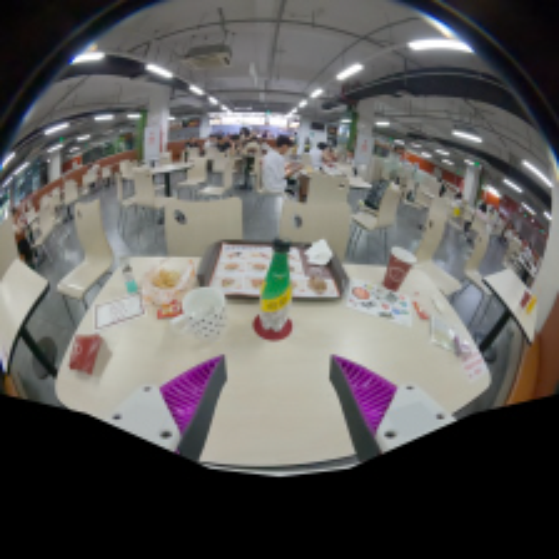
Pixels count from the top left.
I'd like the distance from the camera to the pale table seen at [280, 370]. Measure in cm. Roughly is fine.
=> I'd say 40 centimetres.
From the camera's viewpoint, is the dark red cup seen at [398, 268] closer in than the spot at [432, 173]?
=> yes
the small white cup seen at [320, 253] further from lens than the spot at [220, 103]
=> no
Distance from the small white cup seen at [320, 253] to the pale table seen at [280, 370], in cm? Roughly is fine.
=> I'd say 43 centimetres.
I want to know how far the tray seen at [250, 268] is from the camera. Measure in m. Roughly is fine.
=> The depth is 0.65 metres.
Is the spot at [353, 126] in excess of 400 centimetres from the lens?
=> yes
